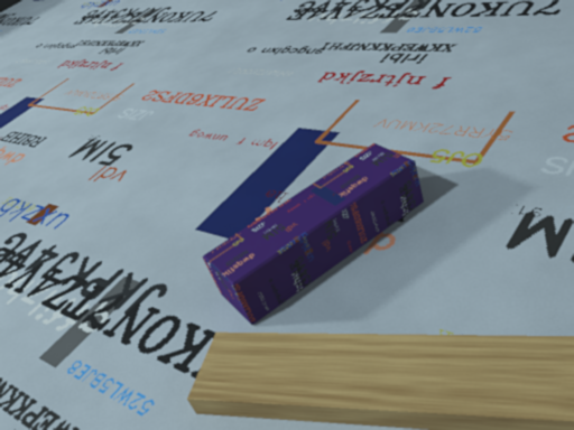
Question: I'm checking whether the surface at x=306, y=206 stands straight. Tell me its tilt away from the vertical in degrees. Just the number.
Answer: 90

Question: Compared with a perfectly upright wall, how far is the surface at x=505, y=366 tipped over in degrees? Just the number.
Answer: 90

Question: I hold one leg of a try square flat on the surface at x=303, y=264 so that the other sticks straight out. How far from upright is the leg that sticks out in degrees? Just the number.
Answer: 90

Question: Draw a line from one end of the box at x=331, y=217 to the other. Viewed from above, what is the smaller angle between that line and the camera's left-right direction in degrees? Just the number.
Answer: 34

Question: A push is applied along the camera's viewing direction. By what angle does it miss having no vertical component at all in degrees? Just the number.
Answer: 35

